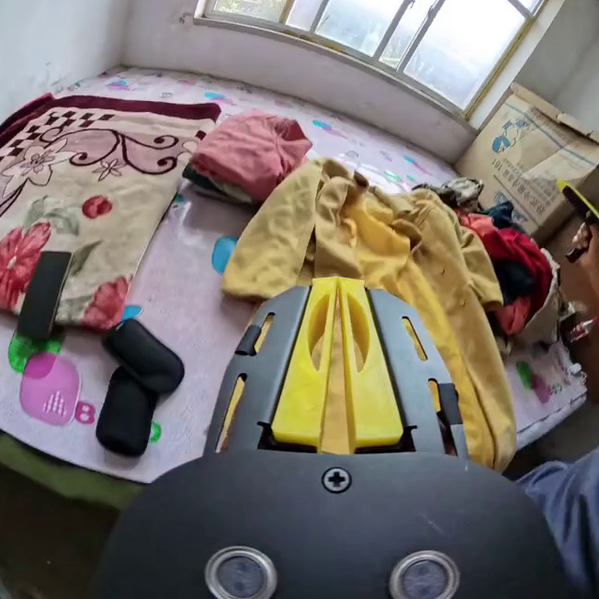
1. Compare the surface at [441, 479] with the surface at [344, 115]: which one is closer to the camera?
the surface at [441, 479]
2. the surface at [156, 333] further from lens than the surface at [174, 230]
(Y/N)
N
3. Please report the distance between the lens and the surface at [140, 326]. I need it in centimeters.
about 37.5 cm
4. Can you tell if the surface at [536, 301] is more than 100 cm away from the camera? (Y/N)
N
5. How much distance separates the camera from the surface at [480, 224]? I need it in centimeters.
about 75.0 cm
